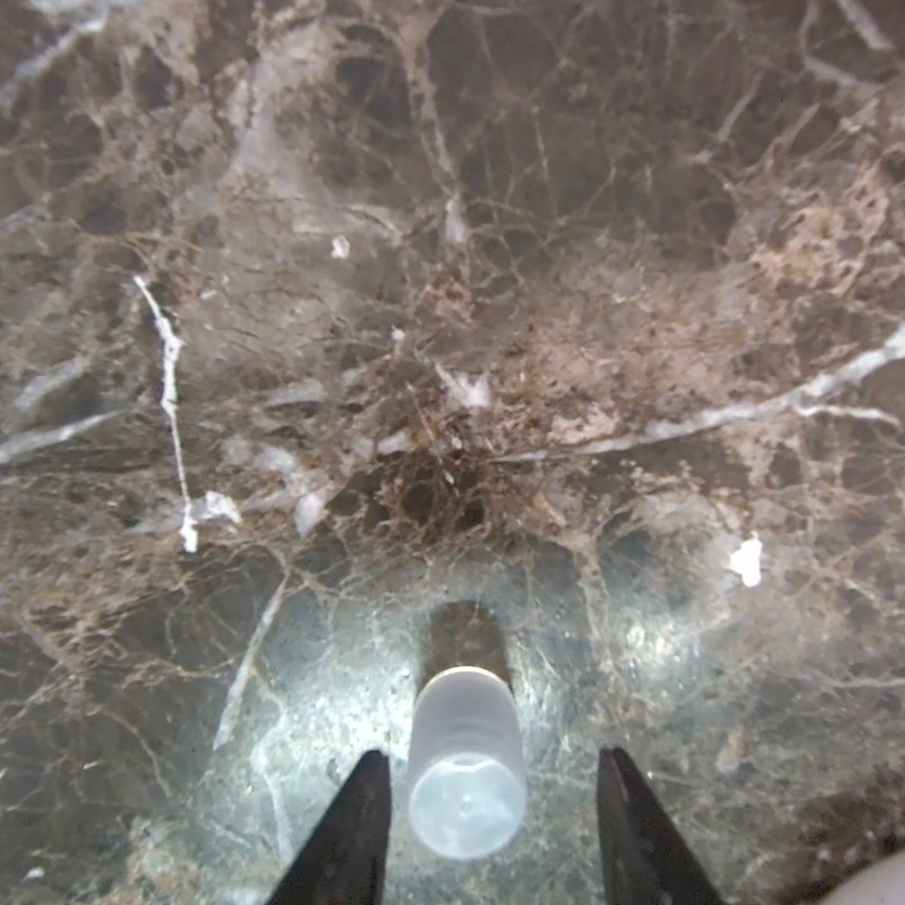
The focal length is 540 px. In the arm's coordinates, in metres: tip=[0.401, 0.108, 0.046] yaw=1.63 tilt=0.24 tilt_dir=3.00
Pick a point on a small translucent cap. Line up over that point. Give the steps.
Small translucent cap: at (467, 784)
Going straight down, the gripper lands at: (479, 625)
Offset right in the image ≈ -0.003 m
Offset up in the image ≈ -0.018 m
Image right, in the arm's axes = (cos(yaw), sin(yaw)) = (cos(1.63), sin(1.63)) = (-0.059, 0.998)
Image up, in the arm's axes = (-sin(yaw), cos(yaw)) = (-0.998, -0.059)
Move = offset right × image right + offset up × image up = -0.003 × (-0.059, 0.998) + (-0.018) × (-0.998, -0.059) = (0.018, -0.002) m
Target = tip + move = (0.401, 0.108) + (0.018, -0.002) = (0.419, 0.106) m
Length of the move = √(0.018² + (-0.002)²) = 0.018 m
Lined up before the move (within 0.02 m)? 0.018 < 0.02, so yes
